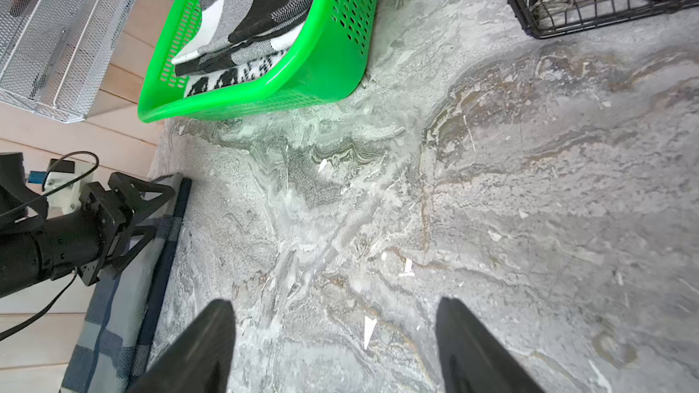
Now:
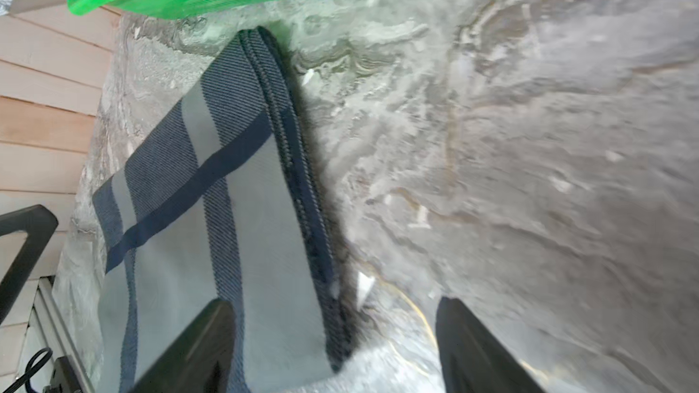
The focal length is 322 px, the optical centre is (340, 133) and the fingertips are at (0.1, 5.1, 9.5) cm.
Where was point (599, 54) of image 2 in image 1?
[509, 148]
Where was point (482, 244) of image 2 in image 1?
[449, 284]
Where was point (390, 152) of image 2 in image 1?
[384, 219]
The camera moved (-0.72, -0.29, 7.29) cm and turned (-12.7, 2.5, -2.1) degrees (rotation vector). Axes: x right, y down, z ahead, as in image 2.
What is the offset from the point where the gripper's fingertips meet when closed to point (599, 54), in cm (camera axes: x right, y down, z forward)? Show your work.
Same point in image 1: (509, 148)
Lens distortion: small
Without the rotation = (509, 148) rotated by (12.7, -2.5, 2.1) degrees = (494, 82)
Disparity in x = 494 − 599 = -105 px
Pixels from centre = 494 − 340 = 154 px
Depth = (focal length × move right − pixels from centre × move ahead) ÷ disparity = (322 × (-0.72) − 154 × 7.29) ÷ (-105) = (-231.84 − 1122.66) ÷ (-105) = -1354.5 ÷ (-105) = 12.9 cm
Right of the camera ≈ 10.4 cm
Down from the camera ≈ -2.9 cm
From the fingertips = (right, down, depth) − fingertips = (10.4, -2.9, 12.9) − (0.1, 5.1, 9.5) = (10.3, -8.0, 3.4) cm
If I closed now, would that point be between the fingertips? no
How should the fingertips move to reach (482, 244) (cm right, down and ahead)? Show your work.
Same point in image 1: (449, 284)
Lens distortion: small
Without the rotation = (449, 284) rotated by (12.7, -2.5, 2.1) degrees = (422, 206)
Disparity in x = 422 − 482 = -60 px
Pixels from centre = 422 − 340 = 82 px
Depth = (focal length × move right − pixels from centre × move ahead) ÷ disparity = (322 × (-0.72) − 82 × 7.29) ÷ (-60) = (-231.84 − 597.78) ÷ (-60) = -829.62 ÷ (-60) = 13.8 cm
Right of the camera ≈ 6.1 cm
Down from the camera ≈ 4.4 cm
From the fingertips = (right, down, depth) − fingertips = (6.1, 4.4, 13.8) − (0.1, 5.1, 9.5) = (6.0, -0.7, 4.3) cm
If I closed now, would that point be between the fingertips? no
